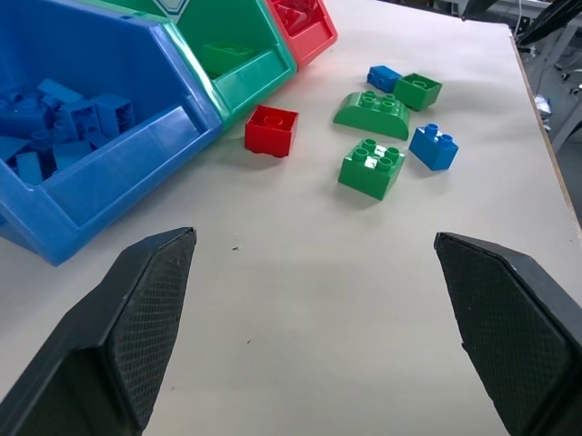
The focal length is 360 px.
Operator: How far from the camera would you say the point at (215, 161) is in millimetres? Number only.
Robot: 245
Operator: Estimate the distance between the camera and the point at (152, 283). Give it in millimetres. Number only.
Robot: 71
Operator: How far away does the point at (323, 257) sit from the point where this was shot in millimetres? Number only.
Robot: 192
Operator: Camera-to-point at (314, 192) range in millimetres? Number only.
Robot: 233
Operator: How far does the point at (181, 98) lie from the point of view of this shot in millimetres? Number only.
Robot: 202
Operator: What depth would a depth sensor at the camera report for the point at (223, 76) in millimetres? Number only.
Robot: 236
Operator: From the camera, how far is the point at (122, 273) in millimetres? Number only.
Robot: 70
